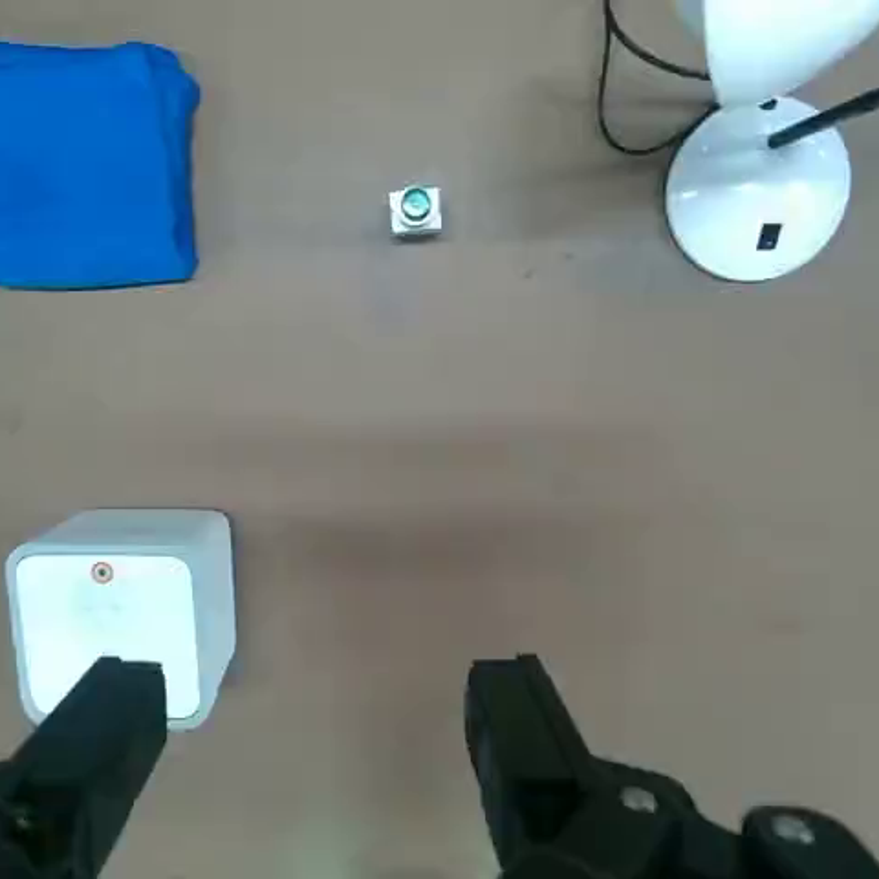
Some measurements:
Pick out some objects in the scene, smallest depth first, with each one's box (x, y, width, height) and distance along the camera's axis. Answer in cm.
small silver cube: [388, 185, 55, 53]; 51.0 cm
white plastic box: [5, 509, 231, 220]; 51.5 cm

